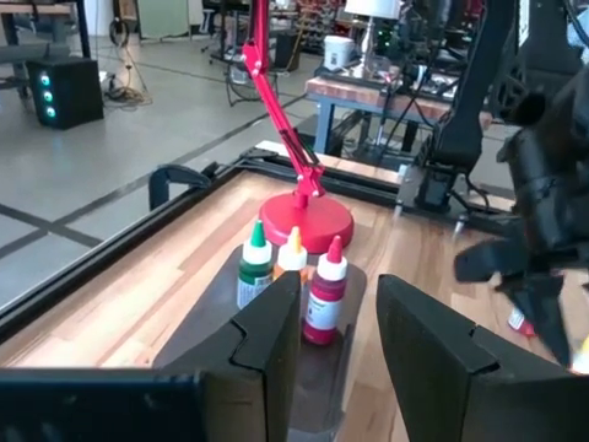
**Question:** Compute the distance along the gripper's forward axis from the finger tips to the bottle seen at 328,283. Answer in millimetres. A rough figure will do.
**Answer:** About 242 millimeters.

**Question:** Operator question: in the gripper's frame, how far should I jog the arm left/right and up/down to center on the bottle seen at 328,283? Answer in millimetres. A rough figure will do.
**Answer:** 6 millimeters right / 127 millimeters down.

